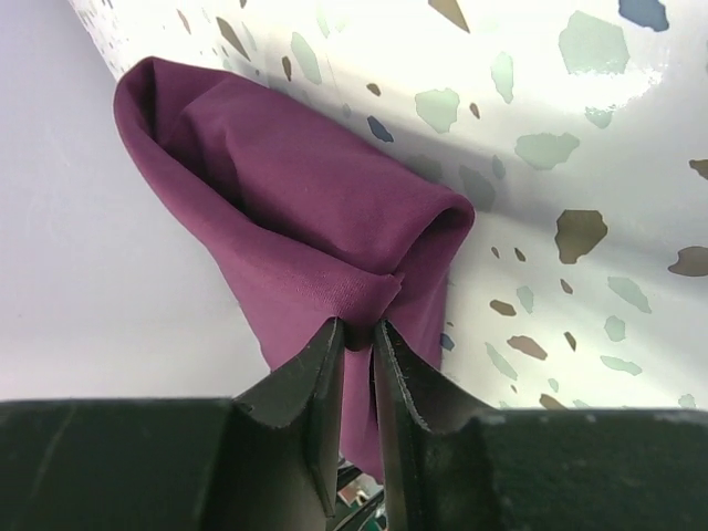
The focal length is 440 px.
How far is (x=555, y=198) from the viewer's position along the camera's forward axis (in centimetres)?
13.2

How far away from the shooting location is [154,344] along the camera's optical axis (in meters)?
0.816

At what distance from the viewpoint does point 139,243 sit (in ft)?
2.433

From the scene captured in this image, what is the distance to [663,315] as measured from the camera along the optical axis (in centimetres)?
12.6

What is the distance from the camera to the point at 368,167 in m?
0.160

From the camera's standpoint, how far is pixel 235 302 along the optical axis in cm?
89.4

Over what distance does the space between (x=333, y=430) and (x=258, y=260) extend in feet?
0.259

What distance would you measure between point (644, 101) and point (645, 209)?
28mm

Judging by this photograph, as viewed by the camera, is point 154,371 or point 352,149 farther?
point 154,371

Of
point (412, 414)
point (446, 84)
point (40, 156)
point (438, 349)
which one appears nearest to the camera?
point (412, 414)

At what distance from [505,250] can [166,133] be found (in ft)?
0.573

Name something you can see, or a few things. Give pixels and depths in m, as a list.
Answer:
- cloth (300, 211): 0.163 m

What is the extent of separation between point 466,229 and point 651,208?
0.191 feet

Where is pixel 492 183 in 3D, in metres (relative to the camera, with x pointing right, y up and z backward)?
(0.045, 0.031, -0.150)

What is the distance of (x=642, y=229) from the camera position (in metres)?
0.116

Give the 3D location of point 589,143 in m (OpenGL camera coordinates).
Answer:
(0.060, 0.034, -0.114)

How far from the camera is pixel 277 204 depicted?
0.171m

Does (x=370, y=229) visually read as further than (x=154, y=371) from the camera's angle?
No
